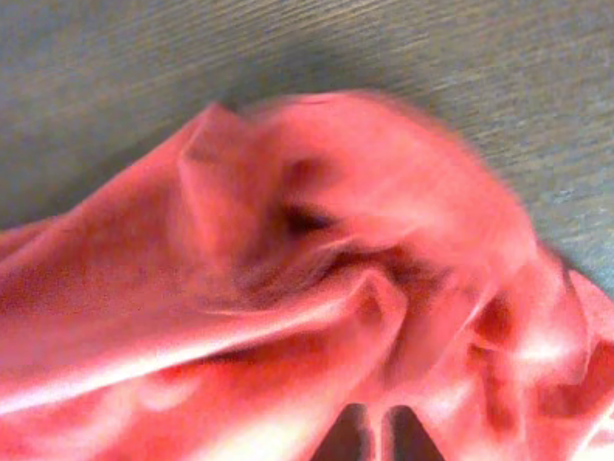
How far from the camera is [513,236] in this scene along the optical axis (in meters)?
0.176

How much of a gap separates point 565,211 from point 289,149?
0.108 metres

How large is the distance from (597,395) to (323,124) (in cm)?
13.9

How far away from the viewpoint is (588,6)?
170 millimetres

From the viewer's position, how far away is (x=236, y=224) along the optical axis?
202mm

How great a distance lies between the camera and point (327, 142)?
0.631 ft

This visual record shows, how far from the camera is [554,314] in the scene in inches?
6.54

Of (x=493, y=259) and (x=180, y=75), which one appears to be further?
(x=180, y=75)

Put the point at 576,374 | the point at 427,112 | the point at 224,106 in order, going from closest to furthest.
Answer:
the point at 576,374 → the point at 427,112 → the point at 224,106

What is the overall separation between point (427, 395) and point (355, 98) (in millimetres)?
115

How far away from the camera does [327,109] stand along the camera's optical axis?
0.197 meters

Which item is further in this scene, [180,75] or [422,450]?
[180,75]

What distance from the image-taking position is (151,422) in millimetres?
212

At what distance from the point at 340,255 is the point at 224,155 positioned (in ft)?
0.204

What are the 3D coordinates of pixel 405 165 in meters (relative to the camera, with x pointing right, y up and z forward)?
(0.037, 0.024, 0.183)

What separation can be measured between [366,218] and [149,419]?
4.79 inches

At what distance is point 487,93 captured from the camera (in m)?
0.184

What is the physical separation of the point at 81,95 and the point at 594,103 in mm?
213

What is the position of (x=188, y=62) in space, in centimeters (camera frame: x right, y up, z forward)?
(-4.8, 7.0, 22.0)

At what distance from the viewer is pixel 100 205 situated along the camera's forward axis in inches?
9.17

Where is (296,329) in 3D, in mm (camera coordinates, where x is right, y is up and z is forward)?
(-3, -38, 193)

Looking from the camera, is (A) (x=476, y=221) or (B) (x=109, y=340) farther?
(B) (x=109, y=340)

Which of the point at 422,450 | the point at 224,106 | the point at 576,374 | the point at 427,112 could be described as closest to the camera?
the point at 422,450
